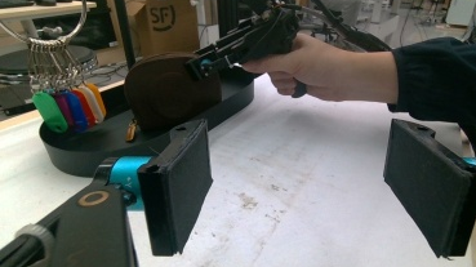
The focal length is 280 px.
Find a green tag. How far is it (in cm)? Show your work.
Location: (47, 106)
Opposite edges: (38, 92), (61, 132)
Apparent size = √((61 − 38)² + (132 − 92)²) = 46 px
True size ≈ 4.7 cm
Distance from the camera = focal length × true size / apparent size = 280 × 4.7 / 46 = 28.6 cm
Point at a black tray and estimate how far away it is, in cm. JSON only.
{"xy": [83, 154], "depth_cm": 25.7}
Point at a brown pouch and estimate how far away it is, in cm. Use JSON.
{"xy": [168, 98], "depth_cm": 33.3}
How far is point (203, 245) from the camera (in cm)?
21.1
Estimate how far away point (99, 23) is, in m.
2.344
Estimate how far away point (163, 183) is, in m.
0.072
